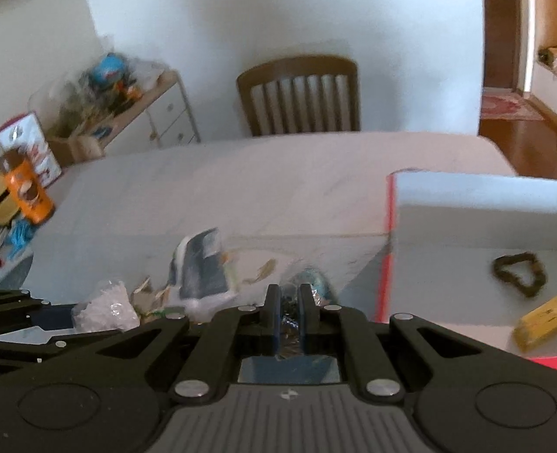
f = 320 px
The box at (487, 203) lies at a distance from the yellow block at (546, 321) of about 15 cm.
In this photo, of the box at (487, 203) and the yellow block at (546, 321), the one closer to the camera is the yellow block.
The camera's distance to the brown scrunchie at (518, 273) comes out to 31 cm.
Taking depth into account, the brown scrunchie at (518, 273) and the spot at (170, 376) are 39 cm apart.
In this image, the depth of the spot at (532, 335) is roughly 23 cm.
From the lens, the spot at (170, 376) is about 7 cm away.
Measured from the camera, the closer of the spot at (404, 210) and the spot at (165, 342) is the spot at (165, 342).
